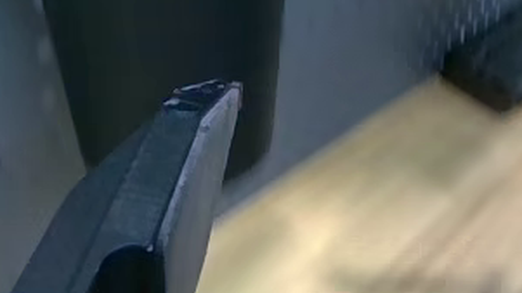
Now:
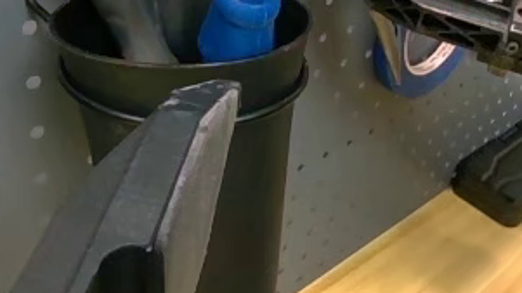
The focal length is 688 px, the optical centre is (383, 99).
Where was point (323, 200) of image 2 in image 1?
[309, 76]
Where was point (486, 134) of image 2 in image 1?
[476, 20]
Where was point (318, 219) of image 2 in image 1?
[303, 98]
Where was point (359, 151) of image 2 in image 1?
[348, 23]
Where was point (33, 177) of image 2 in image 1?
out of view
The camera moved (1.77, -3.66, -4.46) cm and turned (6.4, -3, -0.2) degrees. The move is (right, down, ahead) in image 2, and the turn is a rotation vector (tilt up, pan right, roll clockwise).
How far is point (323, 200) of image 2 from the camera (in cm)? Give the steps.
In image 1: (309, 76)
Lens distortion: small
Without the rotation = (309, 76) rotated by (-6.4, 3, 0.2) degrees = (345, 153)
Disparity in y = 153 - 200 = -47 px
Pixels from centre = 153 - 99 = 54 px
Depth = (focal length × move down - pixels from centre × move ahead) / disparity = (688 × (-3.66) - 54 × (-4.46)) / (-47) = (-2518.08 - (-240.84)) / (-47) = -2277.24 / (-47) = 48.5 cm
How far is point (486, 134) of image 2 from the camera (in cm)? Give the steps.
In image 1: (476, 20)
Lens distortion: small
Without the rotation = (476, 20) rotated by (-6.4, 3, 0.2) degrees = (512, 97)
Disparity in y = 97 - 134 = -37 px
Pixels from centre = 97 - 99 = -2 px
Depth = (focal length × move down - pixels from centre × move ahead) / disparity = (688 × (-3.66) - (-2) × (-4.46)) / (-37) = (-2518.08 - 8.92) / (-37) = -2527 / (-37) = 68.3 cm
